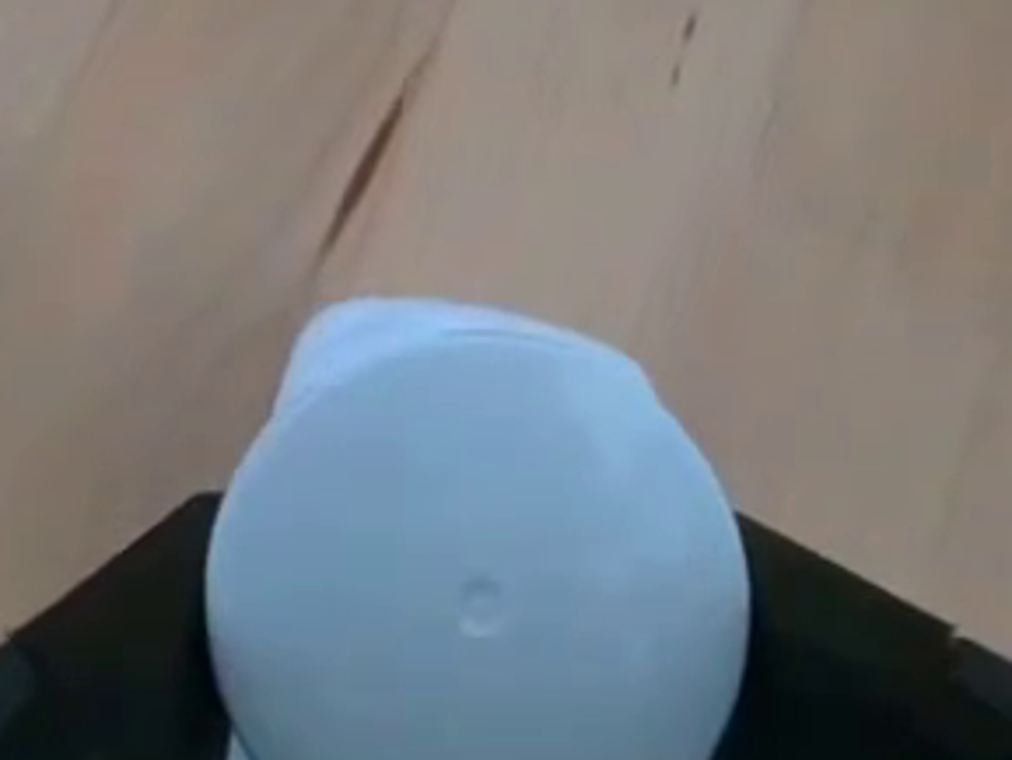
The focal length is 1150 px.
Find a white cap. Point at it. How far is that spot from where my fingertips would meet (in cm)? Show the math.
Where the fingertips would meet: at (458, 565), depth ≈ 10.9 cm
White cap: at (481, 593), depth ≈ 8.0 cm
Ahead = object depth − fingertip depth = 8.0 − 10.9 = -2.9 cm
Right of the fingertips ≈ -0.1 cm
Down from the fingertips ≈ -0.3 cm
Total distance = √(ahead² + right² + down²) = √((-2.9)² + (-0.1)² + (-0.3)²) = 2.9 cm
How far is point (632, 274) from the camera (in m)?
0.17
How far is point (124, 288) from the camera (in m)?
0.17
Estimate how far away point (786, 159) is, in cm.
17.2
